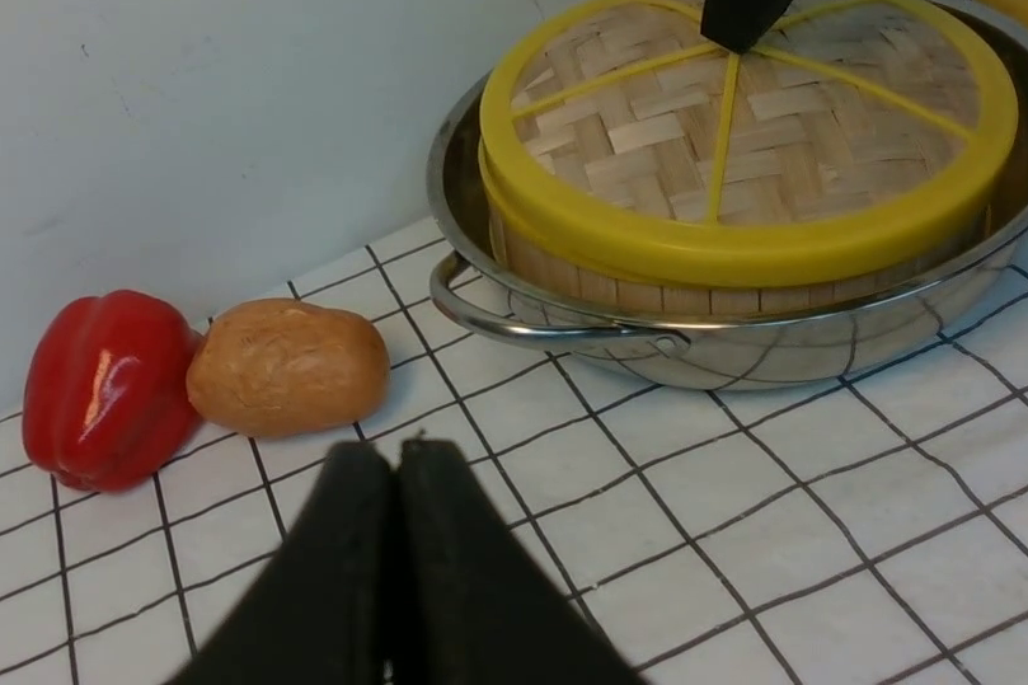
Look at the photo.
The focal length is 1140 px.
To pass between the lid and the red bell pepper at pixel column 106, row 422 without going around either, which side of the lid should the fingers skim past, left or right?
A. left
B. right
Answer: A.
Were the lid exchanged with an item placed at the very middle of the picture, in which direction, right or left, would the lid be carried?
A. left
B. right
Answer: A.
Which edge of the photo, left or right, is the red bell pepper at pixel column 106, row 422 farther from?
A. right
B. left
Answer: A.
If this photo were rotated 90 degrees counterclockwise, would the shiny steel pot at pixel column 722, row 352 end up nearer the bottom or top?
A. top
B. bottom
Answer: A.
